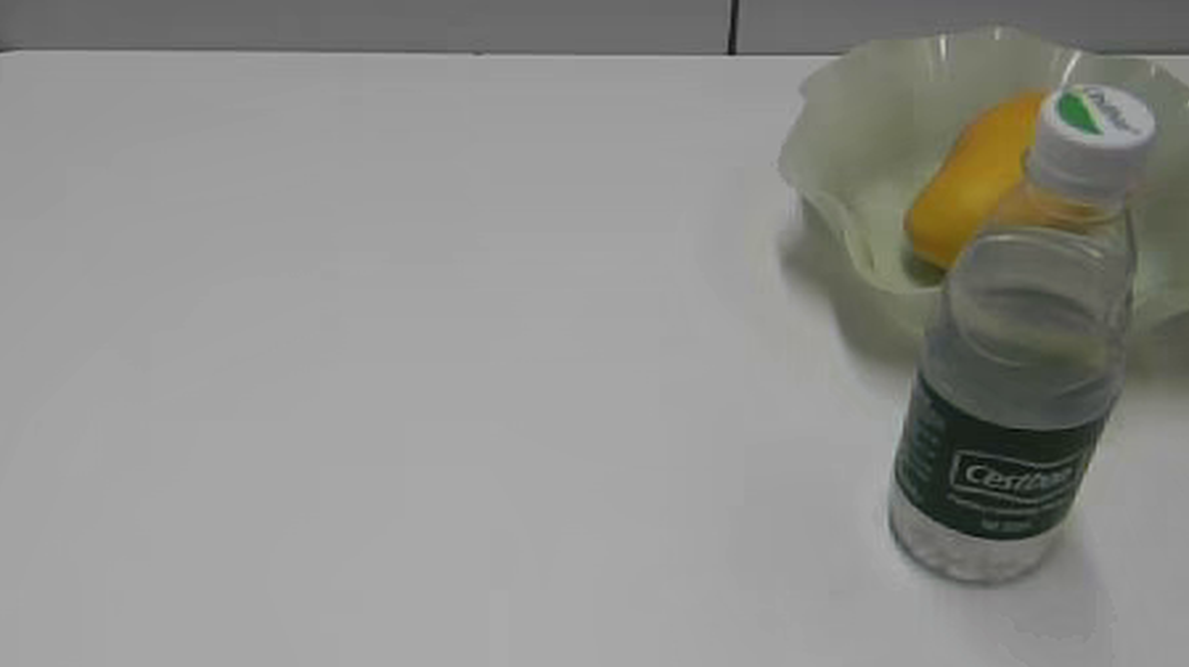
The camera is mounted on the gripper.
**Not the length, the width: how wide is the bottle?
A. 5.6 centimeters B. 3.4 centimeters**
A

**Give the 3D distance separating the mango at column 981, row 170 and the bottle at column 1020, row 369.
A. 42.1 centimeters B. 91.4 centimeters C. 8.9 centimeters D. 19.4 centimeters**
D

